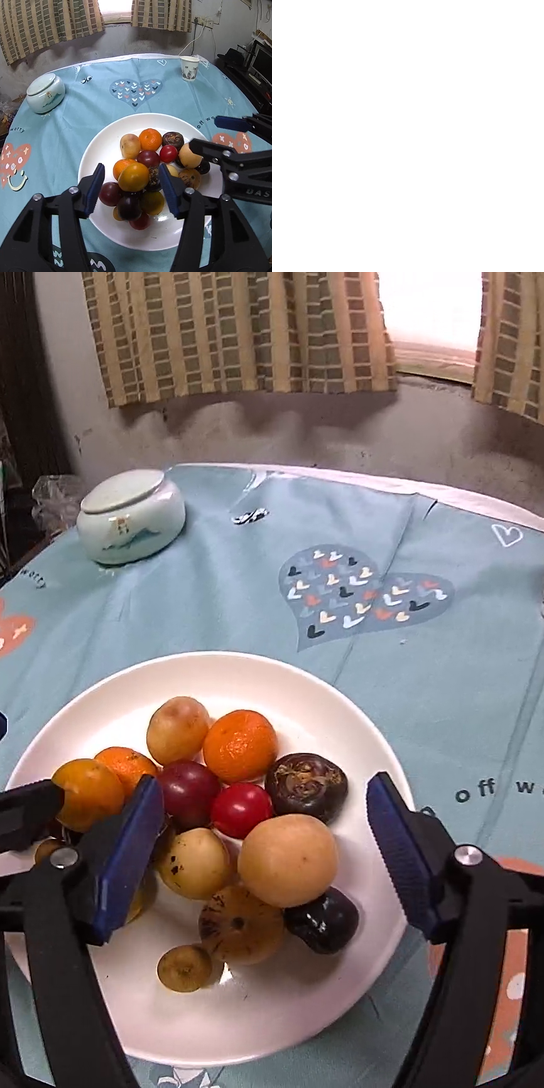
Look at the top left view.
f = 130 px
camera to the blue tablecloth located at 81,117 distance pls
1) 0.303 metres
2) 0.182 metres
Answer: 1
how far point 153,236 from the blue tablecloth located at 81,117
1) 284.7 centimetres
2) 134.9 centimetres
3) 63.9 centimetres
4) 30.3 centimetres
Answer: 4
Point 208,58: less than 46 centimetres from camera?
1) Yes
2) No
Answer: 2
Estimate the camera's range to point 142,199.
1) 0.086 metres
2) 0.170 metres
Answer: 2
